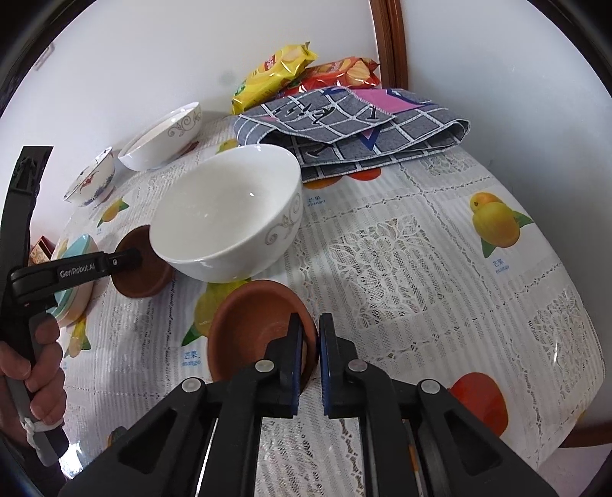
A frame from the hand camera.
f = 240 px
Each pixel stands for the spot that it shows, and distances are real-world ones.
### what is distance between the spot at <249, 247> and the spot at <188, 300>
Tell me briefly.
Approximately 96mm.

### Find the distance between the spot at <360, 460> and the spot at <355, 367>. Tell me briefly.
Approximately 80mm.

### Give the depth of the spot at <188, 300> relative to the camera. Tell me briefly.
Its depth is about 177mm.

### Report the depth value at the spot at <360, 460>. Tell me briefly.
95mm or so.

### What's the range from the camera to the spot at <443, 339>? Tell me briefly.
That's 125mm.

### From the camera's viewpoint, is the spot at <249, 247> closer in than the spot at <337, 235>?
Yes.

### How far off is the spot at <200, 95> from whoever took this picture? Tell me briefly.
That's 396mm.

